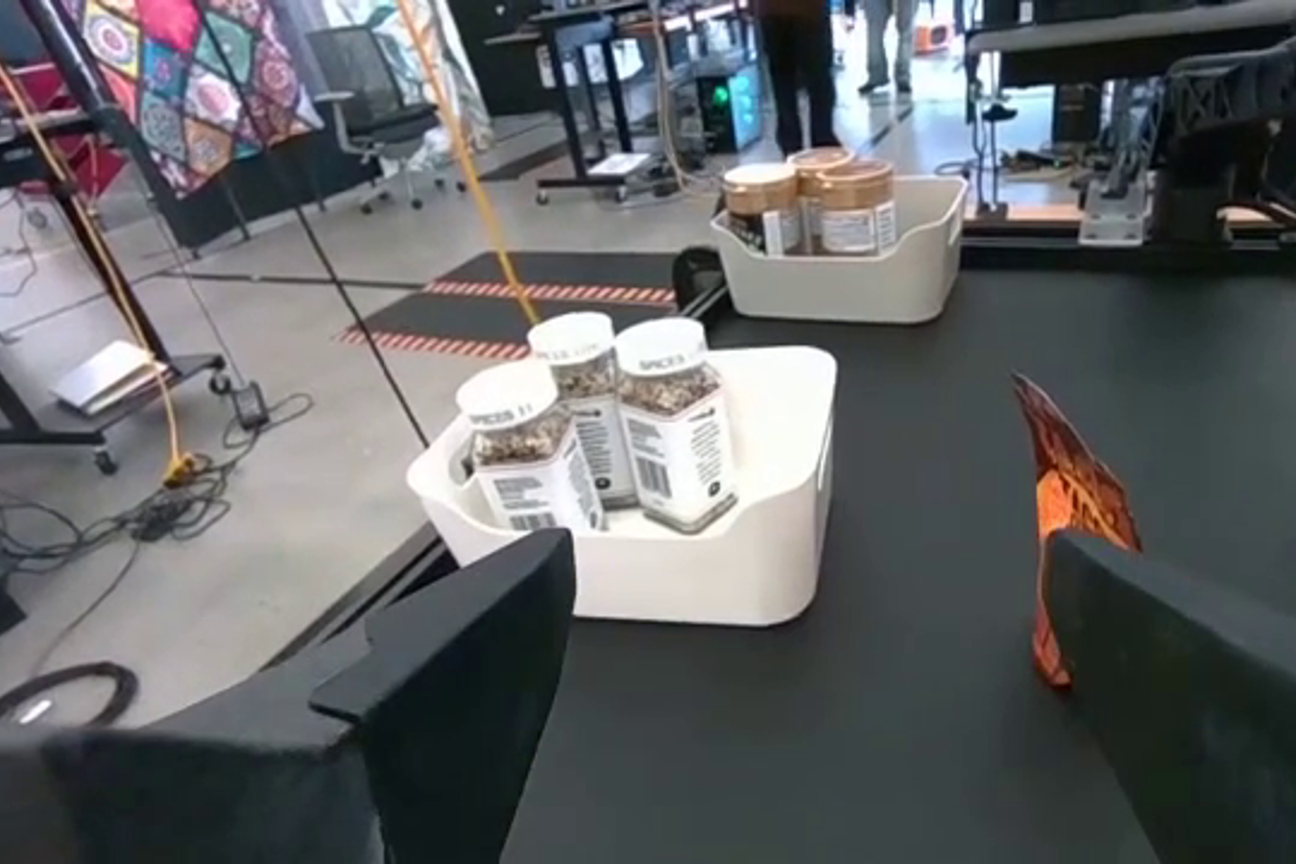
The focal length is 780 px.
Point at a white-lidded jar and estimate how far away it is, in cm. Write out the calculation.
Position in the image: (524, 447)
Opposite edges: (476, 470), (577, 438)
Span in pixels = sqrt((577 - 476)^2 + (470 - 438)^2) = 106 px
Real span ≈ 4.9 cm
Distance = focal length * real span / span in pixels = 780 * 4.9 / 106 = 36.1 cm
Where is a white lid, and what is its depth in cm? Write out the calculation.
Position in the image: (507, 394)
Opposite edges: (464, 413), (550, 376)
Span in pixels = sqrt((550 - 464)^2 + (413 - 376)^2) = 94 px
Real span ≈ 4.5 cm
Distance = focal length * real span / span in pixels = 780 * 4.5 / 94 = 37.3 cm
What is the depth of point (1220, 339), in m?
0.53
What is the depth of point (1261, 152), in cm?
61.1
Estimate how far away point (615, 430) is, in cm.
41.7
